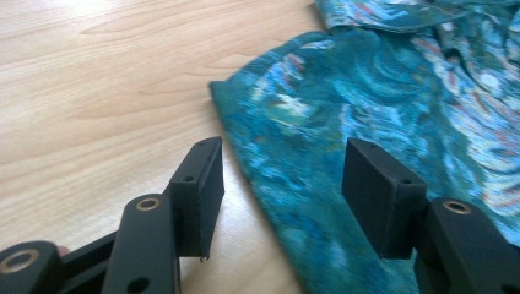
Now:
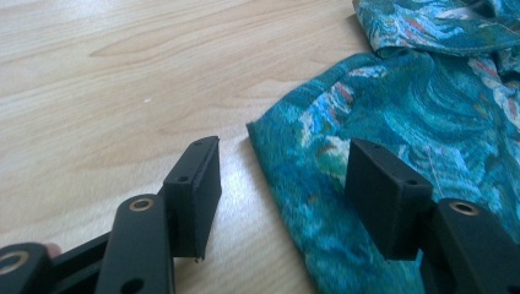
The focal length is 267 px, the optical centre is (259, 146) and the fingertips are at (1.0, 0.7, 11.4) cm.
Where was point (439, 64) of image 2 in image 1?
[385, 41]
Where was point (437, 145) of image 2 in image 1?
[378, 106]
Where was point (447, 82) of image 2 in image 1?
[392, 57]
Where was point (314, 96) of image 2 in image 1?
[269, 64]
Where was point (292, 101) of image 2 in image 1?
[250, 69]
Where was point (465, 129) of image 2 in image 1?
[403, 93]
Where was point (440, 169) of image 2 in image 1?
[378, 124]
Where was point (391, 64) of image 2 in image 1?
[337, 38]
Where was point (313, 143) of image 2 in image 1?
[264, 98]
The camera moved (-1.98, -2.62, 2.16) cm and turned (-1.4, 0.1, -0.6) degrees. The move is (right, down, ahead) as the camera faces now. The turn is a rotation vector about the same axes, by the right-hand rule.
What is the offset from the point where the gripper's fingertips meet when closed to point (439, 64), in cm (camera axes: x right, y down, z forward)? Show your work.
Match in image 1: (385, 41)
Lens distortion: small
With the camera's turn undone = (385, 41) rotated by (1.4, -0.1, 0.6) degrees = (387, 35)
Disparity in x = 387 - 439 = -52 px
Pixels from centre = 387 - 259 = 128 px
Depth = (focal length * move right - pixels from centre * move ahead) / disparity = (267 * (-1.98) - 128 * 2.16) / (-52) = (-528.66 - 276.48) / (-52) = -805.14 / (-52) = 15.5 cm
Right of the camera: about 10.6 cm
Down from the camera: about -4.9 cm
Offset = (right, down, depth) - fingertips = (10.6, -4.9, 15.5) - (1.0, 0.7, 11.4) = (9.6, -5.6, 4.1) cm
Between the fingers? no
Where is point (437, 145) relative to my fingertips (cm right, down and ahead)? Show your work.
Match in image 1: (378, 106)
Lens distortion: small
With the camera's turn undone = (378, 106) rotated by (1.4, -0.1, 0.6) degrees = (378, 101)
Disparity in x = 378 - 437 = -59 px
Pixels from centre = 378 - 259 = 119 px
Depth = (focal length * move right - pixels from centre * move ahead) / disparity = (267 * (-1.98) - 119 * 2.16) / (-59) = (-528.66 - 257.04) / (-59) = -785.7 / (-59) = 13.3 cm
Right of the camera = (x - centre x) * depth / focal length = (437 - 259) * 13.3 / 267 = 8.9 cm
Down from the camera = (y - centre y) * depth / focal length = (145 - 146) * 13.3 / 267 = 0.0 cm
Offset = (right, down, depth) - fingertips = (8.9, 0.0, 13.3) - (1.0, 0.7, 11.4) = (7.9, -0.7, 1.9) cm
Between the fingers? no
